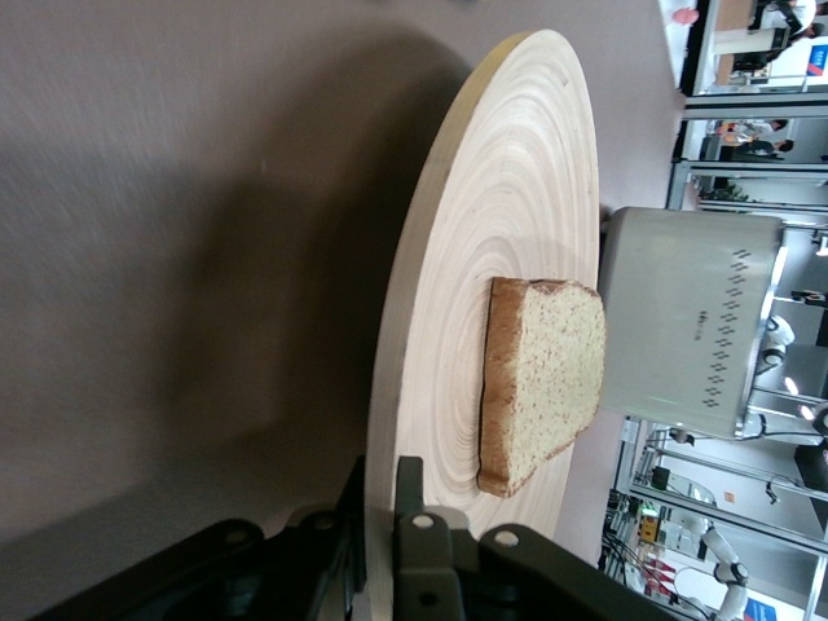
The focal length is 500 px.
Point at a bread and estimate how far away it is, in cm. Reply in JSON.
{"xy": [550, 375], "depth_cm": 28.1}
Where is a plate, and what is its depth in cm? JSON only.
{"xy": [518, 232], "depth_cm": 25.6}
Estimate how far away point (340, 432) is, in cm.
19.9
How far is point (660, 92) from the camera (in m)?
0.833
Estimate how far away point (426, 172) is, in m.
0.138
